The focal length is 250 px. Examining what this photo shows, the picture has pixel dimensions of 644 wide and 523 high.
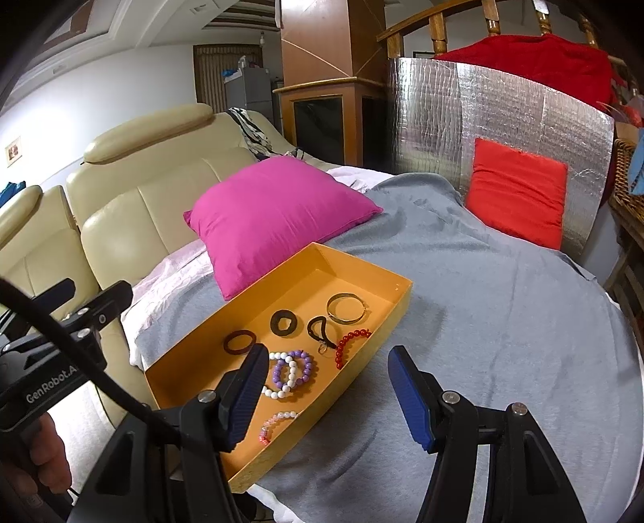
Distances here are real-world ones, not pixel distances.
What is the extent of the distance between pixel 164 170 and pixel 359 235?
0.64 metres

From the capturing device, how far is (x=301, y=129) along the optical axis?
3.243 feet

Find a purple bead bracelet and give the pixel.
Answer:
[300, 364]

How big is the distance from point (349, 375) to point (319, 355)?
65mm

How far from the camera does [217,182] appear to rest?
67.3 centimetres

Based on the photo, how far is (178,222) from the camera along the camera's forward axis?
0.59 m

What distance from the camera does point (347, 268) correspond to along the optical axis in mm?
426

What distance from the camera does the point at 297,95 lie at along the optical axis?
0.87 m

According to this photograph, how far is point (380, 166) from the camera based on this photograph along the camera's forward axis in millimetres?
1054

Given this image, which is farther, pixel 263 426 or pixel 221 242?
pixel 221 242

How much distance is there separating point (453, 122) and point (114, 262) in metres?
1.27

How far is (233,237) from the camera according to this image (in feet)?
1.44

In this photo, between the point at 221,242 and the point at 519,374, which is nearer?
the point at 519,374

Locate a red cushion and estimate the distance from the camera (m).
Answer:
[517, 197], 0.630 m

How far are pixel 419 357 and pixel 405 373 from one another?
0.25 m

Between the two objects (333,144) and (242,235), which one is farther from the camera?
(333,144)

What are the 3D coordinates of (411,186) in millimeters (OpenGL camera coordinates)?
(256, 289, -668)

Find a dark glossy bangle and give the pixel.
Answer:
(240, 342)

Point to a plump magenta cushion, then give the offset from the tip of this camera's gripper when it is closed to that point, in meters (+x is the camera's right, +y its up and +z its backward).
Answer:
(278, 213), offset (-0.096, 0.175, -0.343)

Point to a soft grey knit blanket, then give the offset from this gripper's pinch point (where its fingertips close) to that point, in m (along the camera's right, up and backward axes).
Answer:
[503, 322], offset (0.305, -0.031, -0.215)

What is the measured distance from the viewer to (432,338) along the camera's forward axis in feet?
1.12

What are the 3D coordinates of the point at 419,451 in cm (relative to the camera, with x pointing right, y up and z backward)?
(10.6, -19.1, -21.9)

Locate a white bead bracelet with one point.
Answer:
(288, 380)
